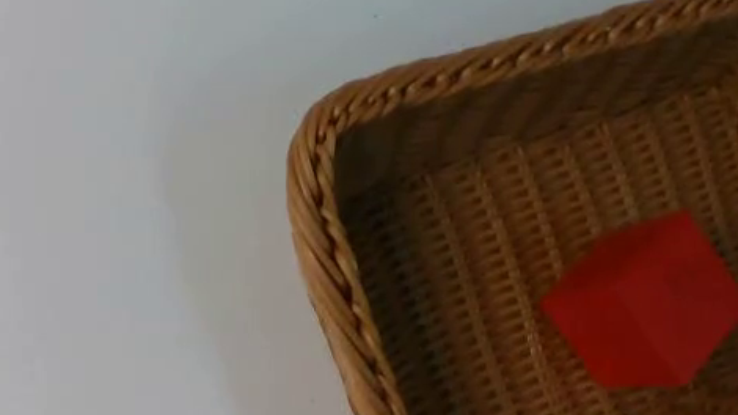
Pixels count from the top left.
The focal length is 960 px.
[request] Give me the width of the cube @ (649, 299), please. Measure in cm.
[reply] around 7cm
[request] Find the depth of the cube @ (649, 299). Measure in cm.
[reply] around 36cm
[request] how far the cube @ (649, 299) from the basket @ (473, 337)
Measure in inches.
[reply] around 3in
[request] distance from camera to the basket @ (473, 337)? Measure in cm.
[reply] around 39cm
